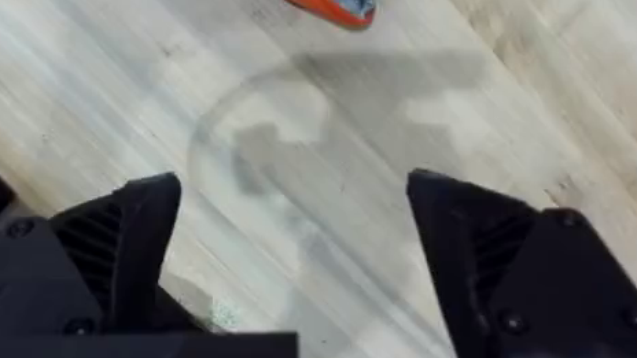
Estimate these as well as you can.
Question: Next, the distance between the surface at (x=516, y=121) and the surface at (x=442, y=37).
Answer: 10.4 centimetres

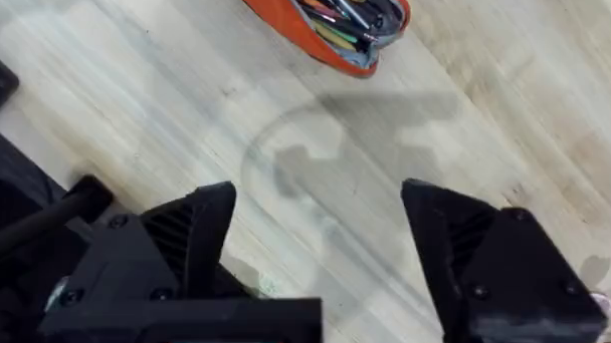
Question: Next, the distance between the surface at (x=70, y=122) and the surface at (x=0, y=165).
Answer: 106.1 centimetres

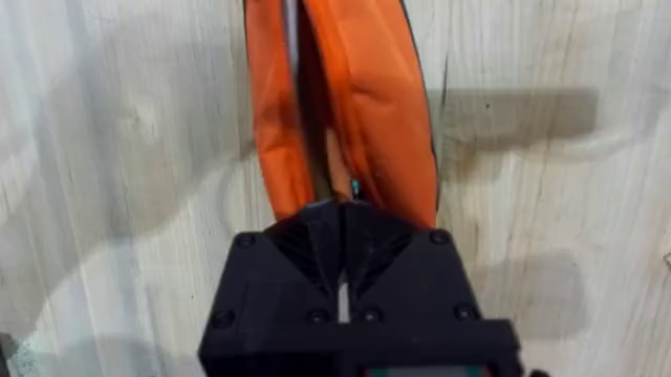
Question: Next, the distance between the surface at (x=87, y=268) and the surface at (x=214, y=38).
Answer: 21.5 centimetres

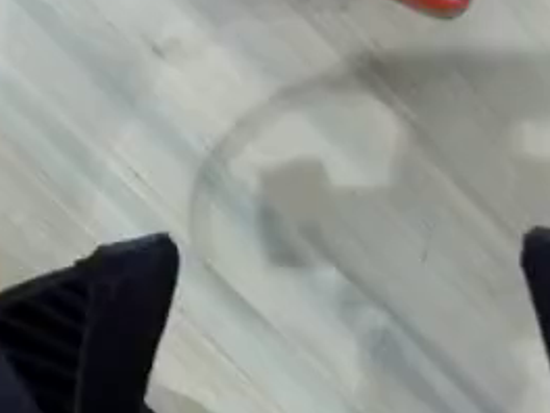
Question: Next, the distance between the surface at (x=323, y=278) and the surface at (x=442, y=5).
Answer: 18.8 centimetres

